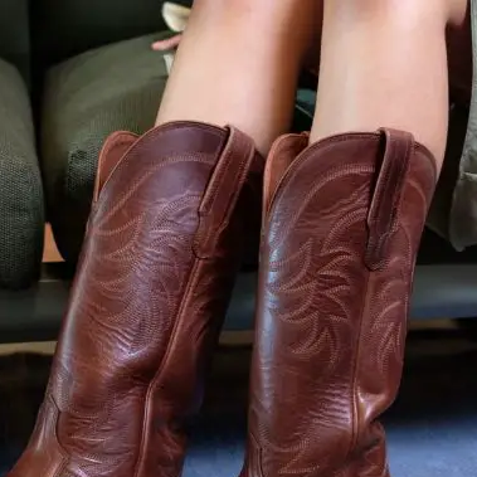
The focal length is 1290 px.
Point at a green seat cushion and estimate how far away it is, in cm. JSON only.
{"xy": [91, 120], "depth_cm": 117.5}
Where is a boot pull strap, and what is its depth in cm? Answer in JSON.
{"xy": [388, 193], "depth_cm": 94.0}
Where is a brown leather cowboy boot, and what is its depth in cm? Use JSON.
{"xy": [297, 426], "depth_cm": 97.2}
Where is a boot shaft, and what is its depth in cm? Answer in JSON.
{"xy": [151, 300], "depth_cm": 99.0}
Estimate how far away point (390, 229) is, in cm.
95.1
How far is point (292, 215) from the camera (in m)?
0.950
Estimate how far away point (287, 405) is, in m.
0.971
